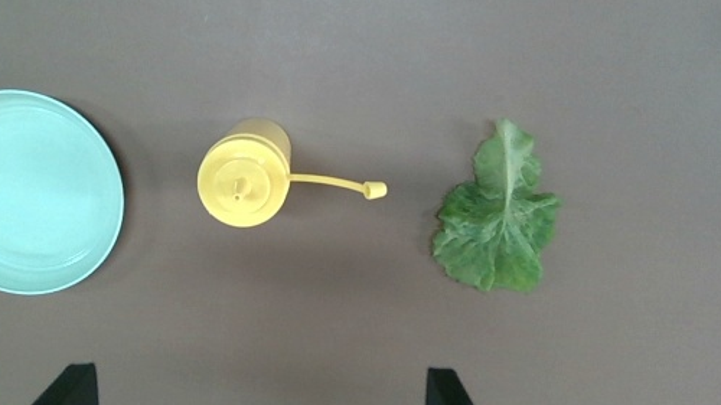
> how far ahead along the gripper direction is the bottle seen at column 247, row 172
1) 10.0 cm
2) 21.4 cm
2
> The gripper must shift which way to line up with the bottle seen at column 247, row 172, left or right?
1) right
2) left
2
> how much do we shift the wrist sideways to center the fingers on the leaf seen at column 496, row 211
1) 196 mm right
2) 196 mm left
1
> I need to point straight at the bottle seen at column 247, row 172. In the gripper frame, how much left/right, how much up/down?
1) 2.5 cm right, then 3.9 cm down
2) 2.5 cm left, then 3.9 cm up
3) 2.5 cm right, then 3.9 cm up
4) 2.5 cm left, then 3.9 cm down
2
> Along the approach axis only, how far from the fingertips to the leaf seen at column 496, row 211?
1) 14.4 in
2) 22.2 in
1
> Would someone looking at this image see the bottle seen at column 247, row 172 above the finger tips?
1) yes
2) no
1
